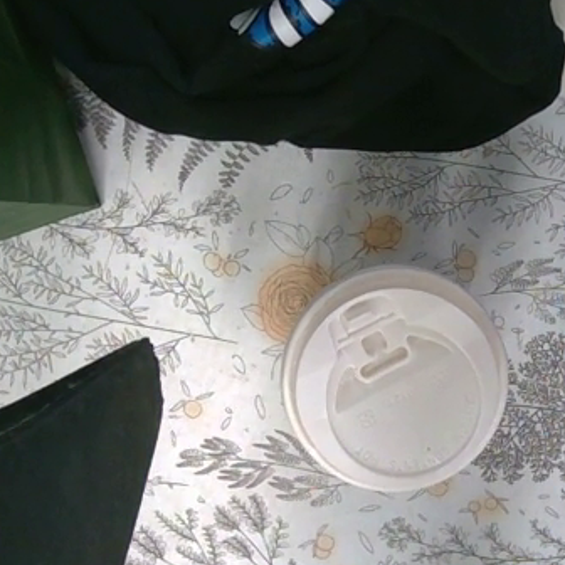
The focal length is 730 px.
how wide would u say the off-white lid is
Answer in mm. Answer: 85
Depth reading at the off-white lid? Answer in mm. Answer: 275
